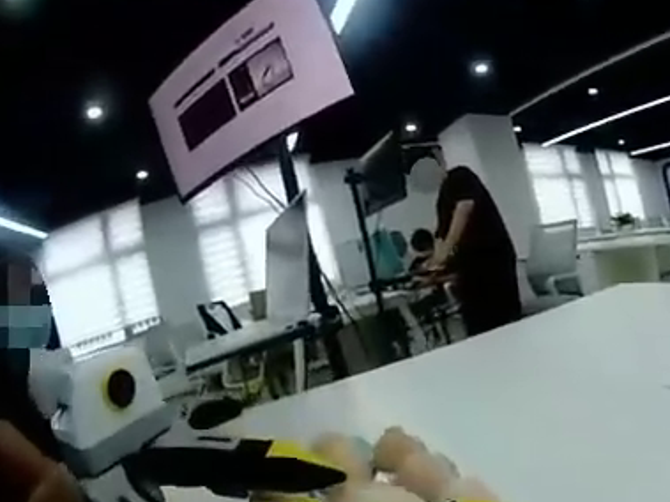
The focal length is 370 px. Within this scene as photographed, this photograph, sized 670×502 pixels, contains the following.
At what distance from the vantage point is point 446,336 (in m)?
2.54

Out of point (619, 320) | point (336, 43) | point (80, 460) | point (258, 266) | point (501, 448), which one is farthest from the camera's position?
point (258, 266)

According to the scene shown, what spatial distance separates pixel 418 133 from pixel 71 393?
503.1 cm

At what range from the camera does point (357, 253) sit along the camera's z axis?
4.41m

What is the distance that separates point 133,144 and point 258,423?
12.729 feet

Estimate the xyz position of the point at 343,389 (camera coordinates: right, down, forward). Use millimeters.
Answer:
(12, 228, 587)

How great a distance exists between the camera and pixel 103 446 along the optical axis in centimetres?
16.8

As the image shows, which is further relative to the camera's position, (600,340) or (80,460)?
(600,340)

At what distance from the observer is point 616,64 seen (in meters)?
3.02

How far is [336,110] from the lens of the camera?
712 millimetres

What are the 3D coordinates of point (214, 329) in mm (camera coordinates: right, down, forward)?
(-802, 486, 2340)

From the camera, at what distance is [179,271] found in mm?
4224

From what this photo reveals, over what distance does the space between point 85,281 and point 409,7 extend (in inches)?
175.62

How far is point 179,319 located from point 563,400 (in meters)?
4.39

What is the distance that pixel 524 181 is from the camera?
4.17m

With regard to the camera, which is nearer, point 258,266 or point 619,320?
point 619,320

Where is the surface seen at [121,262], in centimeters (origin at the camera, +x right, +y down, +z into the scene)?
(-262.4, 0.9, 405.4)

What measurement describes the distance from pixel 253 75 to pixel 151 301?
398.6 cm

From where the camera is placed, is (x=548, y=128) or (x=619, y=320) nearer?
(x=619, y=320)

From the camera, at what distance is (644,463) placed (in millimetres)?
168

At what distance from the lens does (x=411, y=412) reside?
0.42 meters

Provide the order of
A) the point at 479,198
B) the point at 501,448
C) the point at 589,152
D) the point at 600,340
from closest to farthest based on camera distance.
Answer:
the point at 501,448, the point at 600,340, the point at 479,198, the point at 589,152

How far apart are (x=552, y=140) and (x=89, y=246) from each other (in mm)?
6559
